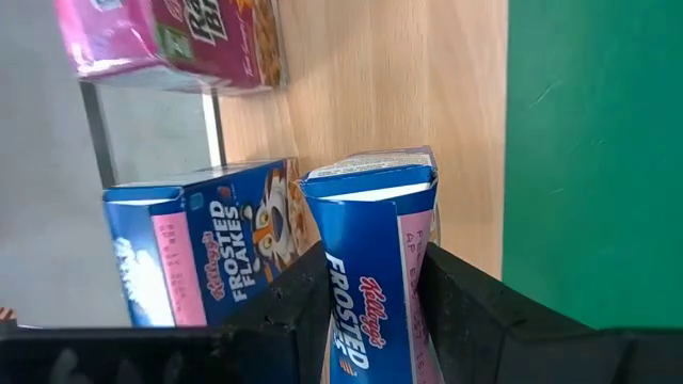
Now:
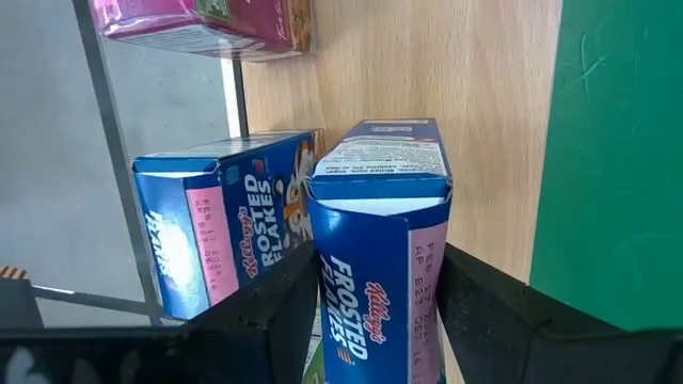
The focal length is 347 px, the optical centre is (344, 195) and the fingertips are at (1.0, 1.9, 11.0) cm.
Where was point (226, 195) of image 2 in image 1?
[190, 220]
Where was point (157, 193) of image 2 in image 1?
[125, 220]
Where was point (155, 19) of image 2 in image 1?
[123, 63]
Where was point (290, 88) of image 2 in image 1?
[264, 120]
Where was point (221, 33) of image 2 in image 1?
[186, 73]
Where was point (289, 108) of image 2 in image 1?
[264, 139]
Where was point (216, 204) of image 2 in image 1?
[180, 229]
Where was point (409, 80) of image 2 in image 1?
[373, 109]
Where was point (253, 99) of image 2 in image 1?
[230, 132]
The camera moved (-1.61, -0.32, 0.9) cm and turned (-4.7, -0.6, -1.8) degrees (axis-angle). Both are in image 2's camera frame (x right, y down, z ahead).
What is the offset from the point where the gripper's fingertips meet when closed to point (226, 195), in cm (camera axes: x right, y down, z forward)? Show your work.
In image 1: (190, 220)
Lens distortion: small
With the camera's turn undone = (190, 220) rotated by (4.7, 0.6, 1.8) degrees = (194, 187)
Shift in x = 194 − 226 = -32 px
Pixels from centre = 194 − 344 = -150 px
Depth = (focal length × move right − pixels from centre × move ahead) ÷ shift = (347 × (-1.61) − (-150) × 0.9) ÷ (-32) = (-558.67 − (-135)) ÷ (-32) = -423.67 ÷ (-32) = 13.2 cm
Right of the camera = (x − centre x) × depth ÷ focal length = (226 − 344) × 13.2 ÷ 347 = -4.5 cm
Down from the camera = (y − centre y) × depth ÷ focal length = (195 − 195) × 13.2 ÷ 347 = 0.0 cm
Offset = (right, down, depth) − fingertips = (-4.5, 0.0, 13.2) − (1.0, 1.9, 11.0) = (-5.5, -1.9, 2.2) cm
If I closed now, would that point be between the fingertips? no
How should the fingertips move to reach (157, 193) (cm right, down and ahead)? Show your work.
In image 1: (125, 220)
Lens distortion: small
With the camera's turn undone = (125, 220) rotated by (4.7, 0.6, 1.8) degrees = (130, 185)
Shift in x = 130 − 157 = -27 px
Pixels from centre = 130 − 344 = -214 px
Depth = (focal length × move right − pixels from centre × move ahead) ÷ shift = (347 × (-1.61) − (-214) × 0.9) ÷ (-27) = (-558.67 − (-192.6)) ÷ (-27) = -366.07 ÷ (-27) = 13.6 cm
Right of the camera = (x − centre x) × depth ÷ focal length = (157 − 344) × 13.6 ÷ 347 = -7.3 cm
Down from the camera = (y − centre y) × depth ÷ focal length = (193 − 195) × 13.6 ÷ 347 = -0.1 cm
Offset = (right, down, depth) − fingertips = (-7.3, -0.1, 13.6) − (1.0, 1.9, 11.0) = (-8.3, -2.0, 2.6) cm
If I closed now, would that point be between the fingertips? no
